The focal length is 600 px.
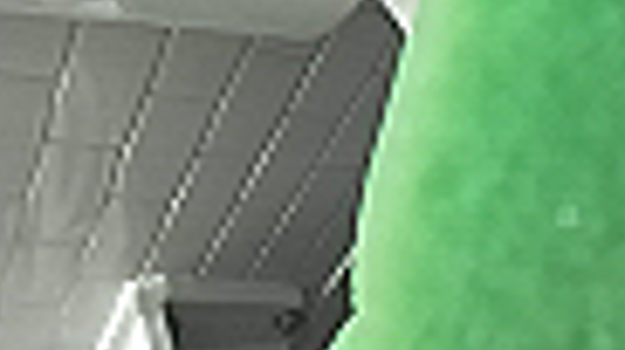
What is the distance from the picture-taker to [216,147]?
0.74 meters

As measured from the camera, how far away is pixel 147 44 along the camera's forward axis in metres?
0.61

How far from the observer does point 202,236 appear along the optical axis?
850mm

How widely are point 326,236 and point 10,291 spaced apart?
0.42 meters

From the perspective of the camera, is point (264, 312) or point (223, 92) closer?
point (223, 92)

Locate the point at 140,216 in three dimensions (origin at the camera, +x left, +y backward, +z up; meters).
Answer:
(0.209, -0.785, -0.050)

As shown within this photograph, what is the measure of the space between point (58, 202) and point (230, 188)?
194 mm

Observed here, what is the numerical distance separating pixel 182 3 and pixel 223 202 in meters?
0.45

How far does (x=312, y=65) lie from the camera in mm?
689

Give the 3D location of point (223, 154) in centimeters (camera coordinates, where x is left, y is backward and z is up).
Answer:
(10.5, -74.9, 2.6)

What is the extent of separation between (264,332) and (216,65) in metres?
0.52

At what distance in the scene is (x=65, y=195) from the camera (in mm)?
727

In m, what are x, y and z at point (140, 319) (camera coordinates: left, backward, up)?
(0.222, -0.840, -0.189)

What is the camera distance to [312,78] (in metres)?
0.70

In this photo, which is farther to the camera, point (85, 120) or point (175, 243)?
point (175, 243)

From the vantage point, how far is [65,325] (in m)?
0.90

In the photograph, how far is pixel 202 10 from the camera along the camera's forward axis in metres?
0.39

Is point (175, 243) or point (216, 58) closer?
point (216, 58)

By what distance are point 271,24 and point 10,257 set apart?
519 mm

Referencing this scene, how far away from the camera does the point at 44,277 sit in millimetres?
817

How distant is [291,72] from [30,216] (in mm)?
338
